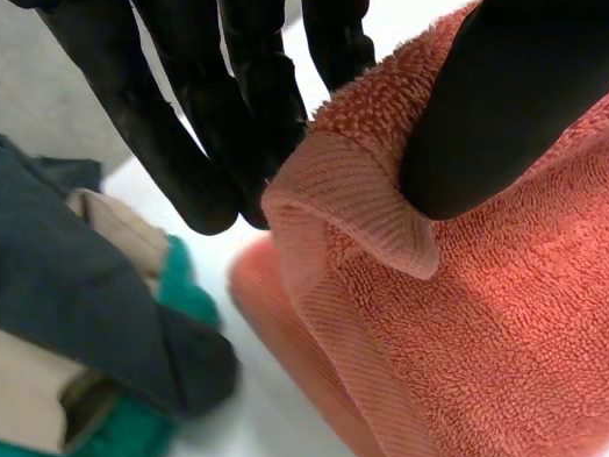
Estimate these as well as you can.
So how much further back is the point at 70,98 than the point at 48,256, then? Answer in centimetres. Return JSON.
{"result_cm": 35.8}
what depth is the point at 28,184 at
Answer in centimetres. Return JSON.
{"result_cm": 19.5}
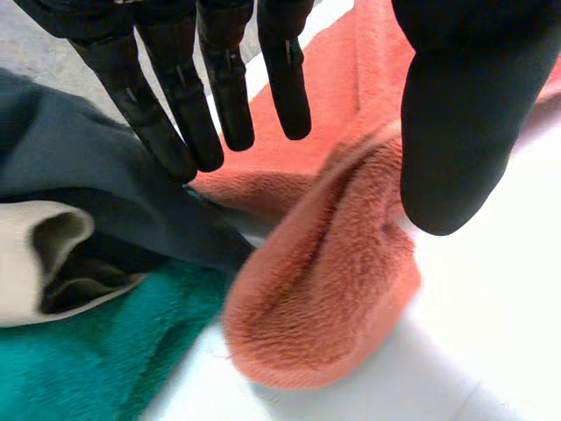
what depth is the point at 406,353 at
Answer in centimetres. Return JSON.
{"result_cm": 12.8}
